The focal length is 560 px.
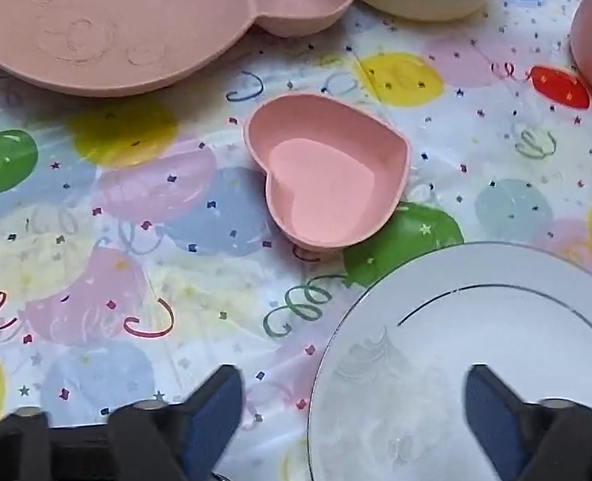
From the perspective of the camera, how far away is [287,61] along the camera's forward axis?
0.924 ft

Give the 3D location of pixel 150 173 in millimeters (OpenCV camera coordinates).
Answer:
(-65, -30, 242)

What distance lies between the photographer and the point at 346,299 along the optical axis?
0.728ft

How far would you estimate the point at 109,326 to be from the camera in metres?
0.209

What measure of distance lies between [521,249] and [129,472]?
19.6 centimetres

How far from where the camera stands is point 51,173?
9.36 inches

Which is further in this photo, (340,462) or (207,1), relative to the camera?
(207,1)

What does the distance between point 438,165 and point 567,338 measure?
0.099 metres

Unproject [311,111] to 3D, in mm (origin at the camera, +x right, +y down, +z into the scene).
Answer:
(7, -58, 247)

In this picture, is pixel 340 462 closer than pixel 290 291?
Yes

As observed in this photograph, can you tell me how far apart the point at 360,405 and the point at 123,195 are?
0.132 meters

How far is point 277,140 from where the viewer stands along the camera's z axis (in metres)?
0.247

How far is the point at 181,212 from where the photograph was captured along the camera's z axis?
0.235 meters

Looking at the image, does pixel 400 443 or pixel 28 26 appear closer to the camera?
pixel 400 443

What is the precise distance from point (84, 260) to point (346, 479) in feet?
0.439

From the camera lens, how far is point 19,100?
0.258 m

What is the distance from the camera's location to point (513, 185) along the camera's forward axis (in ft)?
0.842

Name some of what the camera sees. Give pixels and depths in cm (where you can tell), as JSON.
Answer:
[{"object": "small white plate", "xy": [510, 381]}, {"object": "pink heart dish", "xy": [329, 178], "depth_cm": 24.7}]
